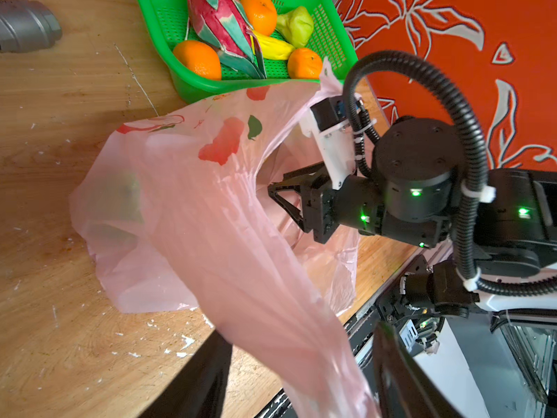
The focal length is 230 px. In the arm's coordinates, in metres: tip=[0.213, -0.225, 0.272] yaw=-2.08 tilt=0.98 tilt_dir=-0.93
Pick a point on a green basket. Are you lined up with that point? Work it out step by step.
Green basket: pixel (196, 90)
Where the gripper would land, going straight down: (194, 315)
Offset right in the picture ≈ -0.050 m
Offset up in the picture ≈ 0.260 m
Picture right, in the arm's axes = (cos(yaw), sin(yaw)) = (cos(-2.08), sin(-2.08)) = (-0.487, -0.873)
Picture up, in the arm's axes = (-sin(yaw), cos(yaw)) = (0.873, -0.487)
Move = offset right × picture right + offset up × picture up = -0.050 × (-0.487, -0.873) + 0.260 × (0.873, -0.487) = (0.251, -0.083) m
Goal = tip + move = (0.213, -0.225) + (0.251, -0.083) = (0.464, -0.308) m
Distance to move = √(0.251² + (-0.083)²) = 0.264 m
Lined up (within 0.02 m)? 0.264 ≥ 0.02, so no
